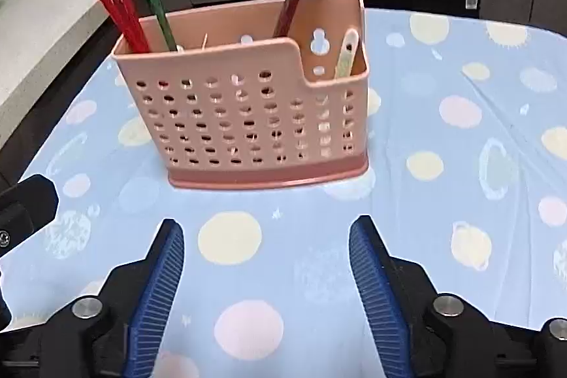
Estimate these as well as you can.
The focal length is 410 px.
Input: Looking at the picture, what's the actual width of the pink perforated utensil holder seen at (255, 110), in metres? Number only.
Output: 0.177
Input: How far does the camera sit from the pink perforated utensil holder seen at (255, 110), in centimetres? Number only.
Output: 29.7
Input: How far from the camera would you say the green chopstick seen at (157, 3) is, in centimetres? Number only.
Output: 30.5
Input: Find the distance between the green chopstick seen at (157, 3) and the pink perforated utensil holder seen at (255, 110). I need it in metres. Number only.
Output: 0.117
